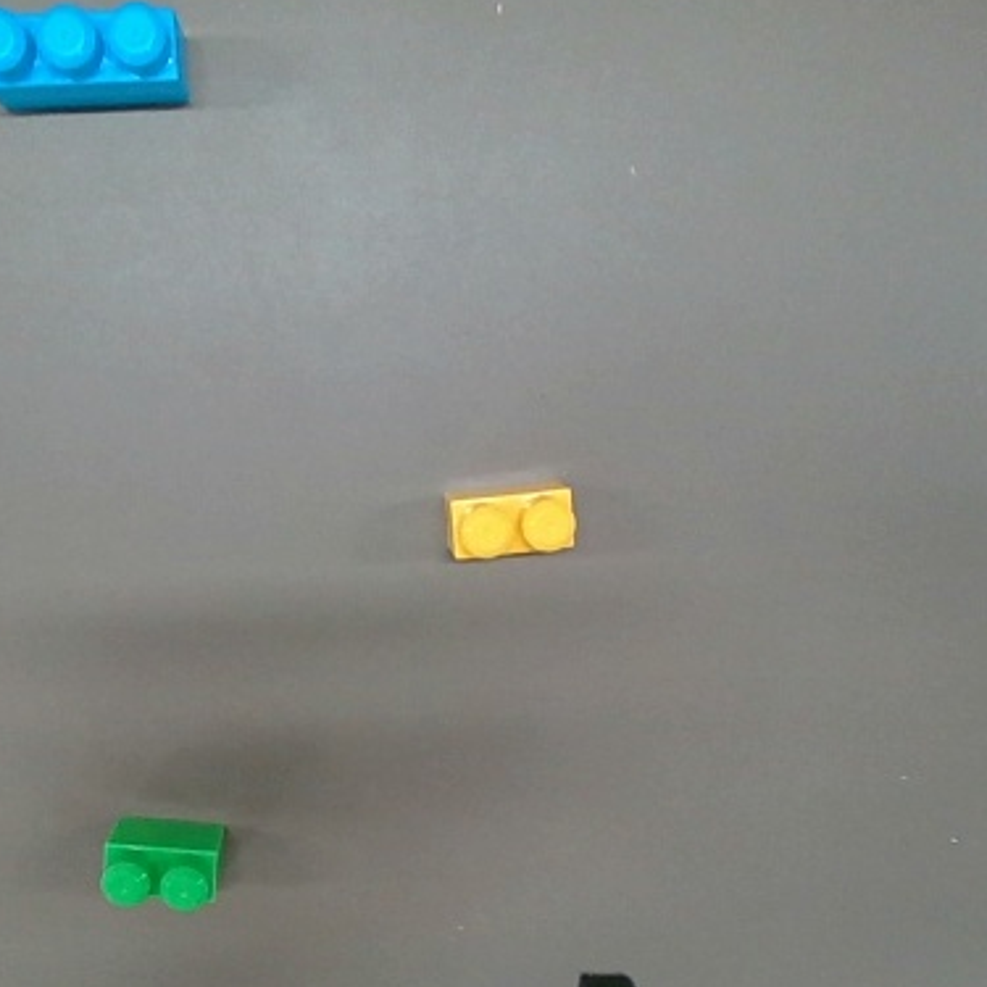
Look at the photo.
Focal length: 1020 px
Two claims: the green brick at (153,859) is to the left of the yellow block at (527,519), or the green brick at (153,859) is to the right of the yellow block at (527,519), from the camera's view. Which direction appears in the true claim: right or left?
left
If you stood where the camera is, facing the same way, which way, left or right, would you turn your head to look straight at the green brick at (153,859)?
left
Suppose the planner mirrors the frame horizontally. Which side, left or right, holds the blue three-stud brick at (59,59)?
right
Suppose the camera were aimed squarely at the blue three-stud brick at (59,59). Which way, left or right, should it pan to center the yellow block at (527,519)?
right
